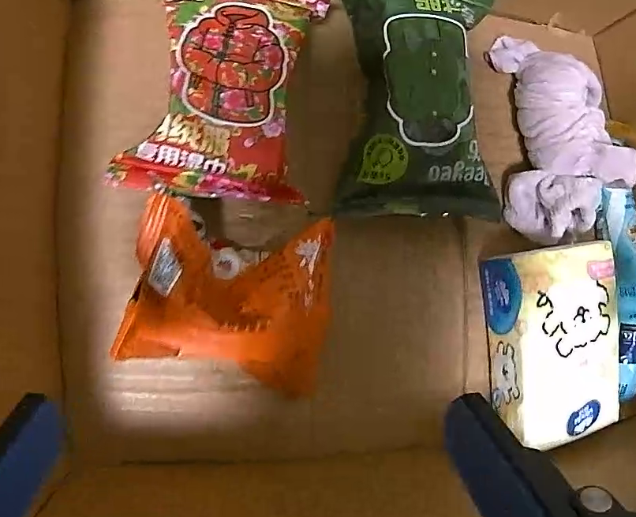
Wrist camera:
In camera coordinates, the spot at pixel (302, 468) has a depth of 206 mm.
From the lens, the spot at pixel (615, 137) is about 252 mm away.
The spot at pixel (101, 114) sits 201 mm from the camera.
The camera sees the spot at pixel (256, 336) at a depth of 167 mm.
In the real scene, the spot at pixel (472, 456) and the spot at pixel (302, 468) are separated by 125 mm, point to point.
